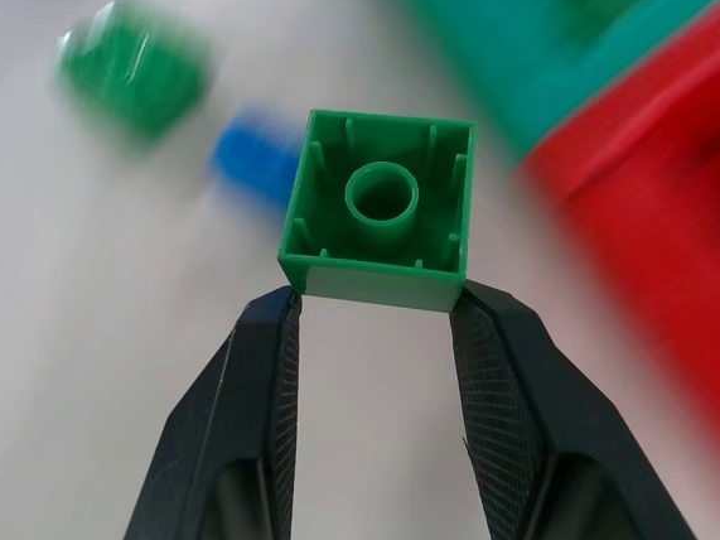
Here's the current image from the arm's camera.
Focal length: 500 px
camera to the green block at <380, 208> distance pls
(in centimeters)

9.8 cm

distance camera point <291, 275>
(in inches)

3.6 in

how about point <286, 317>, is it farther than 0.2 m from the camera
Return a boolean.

false

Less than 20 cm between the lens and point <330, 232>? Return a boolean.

true

